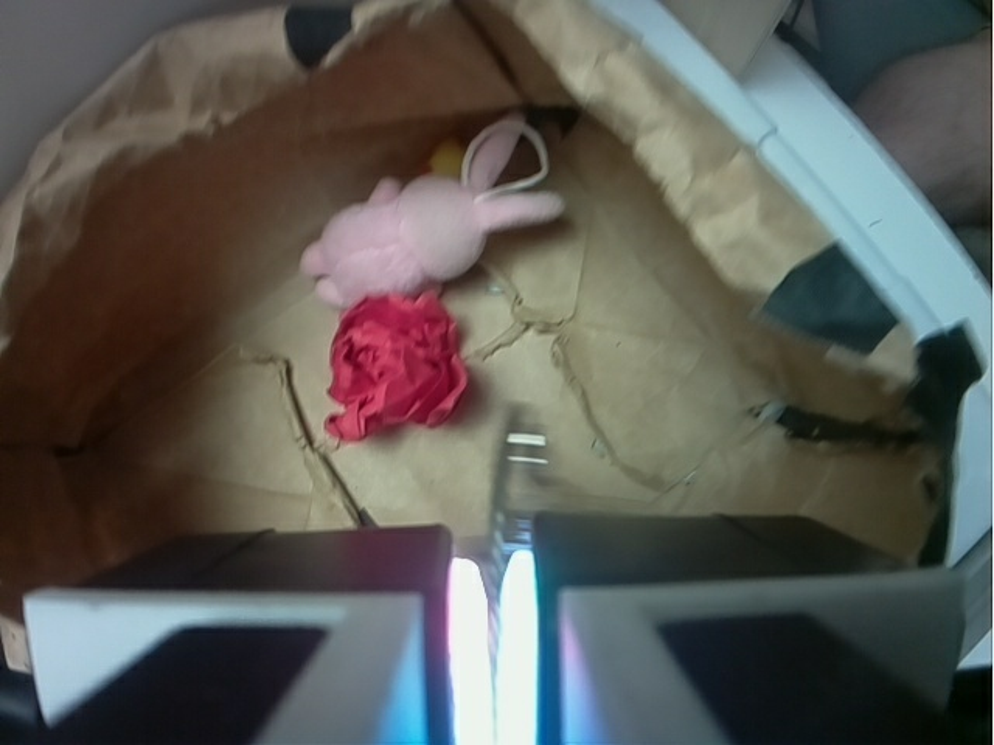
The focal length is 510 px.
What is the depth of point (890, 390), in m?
0.09
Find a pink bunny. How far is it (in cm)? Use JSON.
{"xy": [401, 241], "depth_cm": 18.5}
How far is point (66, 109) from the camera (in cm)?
13.0
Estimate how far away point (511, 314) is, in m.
0.21
